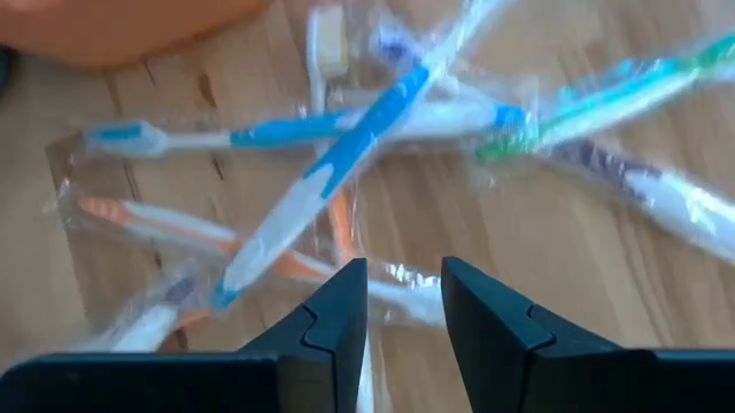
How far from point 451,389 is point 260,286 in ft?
0.30

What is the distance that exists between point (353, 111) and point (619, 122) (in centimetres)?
11.1

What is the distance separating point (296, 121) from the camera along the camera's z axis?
155 mm

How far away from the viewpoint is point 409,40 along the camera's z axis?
148 mm

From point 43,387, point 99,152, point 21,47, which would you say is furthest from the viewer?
point 99,152

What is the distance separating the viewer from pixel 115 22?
147 millimetres

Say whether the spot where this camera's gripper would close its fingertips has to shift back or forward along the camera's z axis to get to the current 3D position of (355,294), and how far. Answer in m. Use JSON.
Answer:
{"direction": "back", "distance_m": 0.030}

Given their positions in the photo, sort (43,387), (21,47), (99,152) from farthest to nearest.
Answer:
(99,152), (21,47), (43,387)

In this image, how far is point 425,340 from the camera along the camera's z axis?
0.504ft

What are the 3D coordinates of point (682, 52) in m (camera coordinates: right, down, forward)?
(0.128, -0.064, 0.153)

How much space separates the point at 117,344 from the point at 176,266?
3.7 cm

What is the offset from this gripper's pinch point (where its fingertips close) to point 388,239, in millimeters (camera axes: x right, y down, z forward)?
(-5, -5, 49)

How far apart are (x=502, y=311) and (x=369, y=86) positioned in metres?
0.12

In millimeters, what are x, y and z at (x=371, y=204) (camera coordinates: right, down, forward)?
(-2, -1, 160)

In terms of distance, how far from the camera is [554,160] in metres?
0.15

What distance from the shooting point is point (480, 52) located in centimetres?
16.1

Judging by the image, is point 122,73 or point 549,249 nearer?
point 549,249

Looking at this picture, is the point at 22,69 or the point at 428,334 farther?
the point at 22,69

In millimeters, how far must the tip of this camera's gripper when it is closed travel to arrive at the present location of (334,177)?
46

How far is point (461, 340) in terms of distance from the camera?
0.09m

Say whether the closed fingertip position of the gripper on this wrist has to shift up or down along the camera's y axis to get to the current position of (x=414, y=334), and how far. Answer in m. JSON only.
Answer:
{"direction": "down", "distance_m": 0.035}

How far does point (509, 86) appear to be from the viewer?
0.521ft

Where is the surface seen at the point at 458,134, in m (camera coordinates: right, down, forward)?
(0.032, -0.028, 0.142)

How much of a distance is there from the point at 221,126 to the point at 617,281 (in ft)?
0.60

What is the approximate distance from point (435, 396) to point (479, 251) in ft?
0.20

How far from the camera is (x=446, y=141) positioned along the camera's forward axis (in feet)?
0.49
